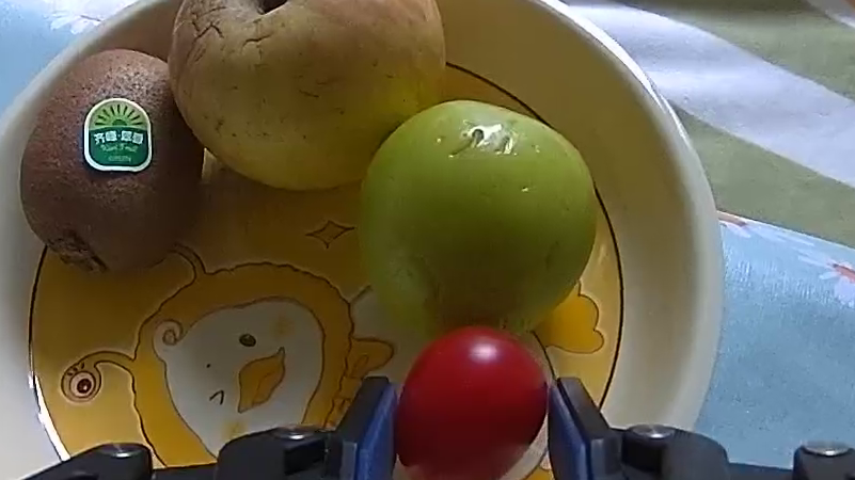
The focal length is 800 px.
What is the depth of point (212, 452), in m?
0.18
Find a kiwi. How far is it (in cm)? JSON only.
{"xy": [104, 160], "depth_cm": 18.4}
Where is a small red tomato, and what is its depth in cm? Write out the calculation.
Pixel: (472, 428)
Edge pixels: (405, 380), (530, 445)
Apparent size = √((530 − 405)² + (445 − 380)²) = 141 px
True size ≈ 2.4 cm
Distance = focal length × true size / apparent size = 800 × 2.4 / 141 = 13.6 cm
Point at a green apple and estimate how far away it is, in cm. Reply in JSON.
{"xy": [477, 219], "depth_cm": 16.5}
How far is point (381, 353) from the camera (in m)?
0.19
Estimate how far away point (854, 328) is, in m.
0.20
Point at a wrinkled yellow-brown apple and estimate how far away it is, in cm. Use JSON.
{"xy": [306, 53], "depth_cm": 17.3}
